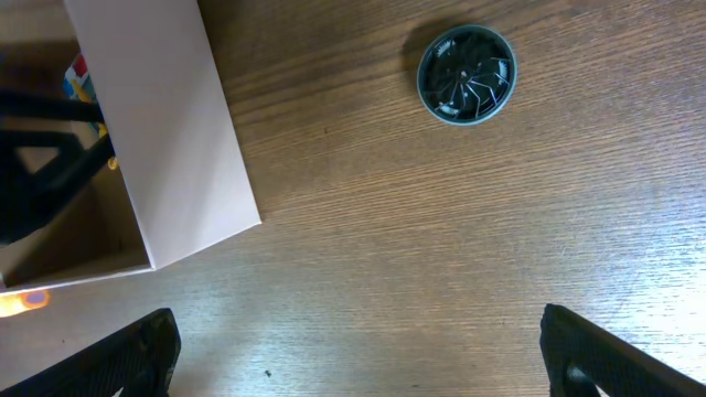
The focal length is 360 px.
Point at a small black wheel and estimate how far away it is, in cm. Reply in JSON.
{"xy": [467, 73], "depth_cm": 19.1}
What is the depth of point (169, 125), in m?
0.221
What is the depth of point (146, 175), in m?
0.199
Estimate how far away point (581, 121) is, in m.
0.202
